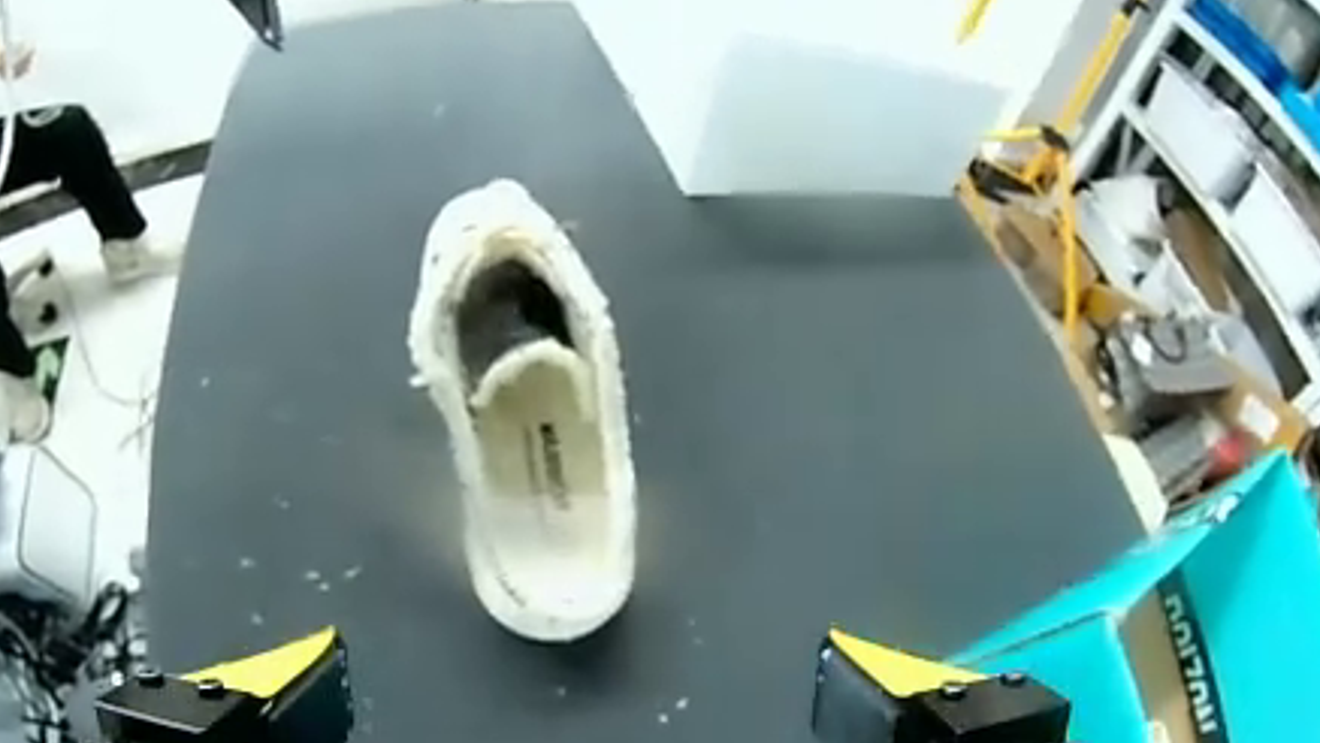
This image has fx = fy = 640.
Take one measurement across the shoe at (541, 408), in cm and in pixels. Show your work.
Physical span ≈ 7.6 cm
Edges: (449, 432), (622, 388)
Span in pixels = √((622 − 449)² + (432 − 388)²) = 179 px
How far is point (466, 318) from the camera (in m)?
0.29
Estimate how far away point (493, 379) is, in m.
0.27
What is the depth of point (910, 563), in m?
0.33
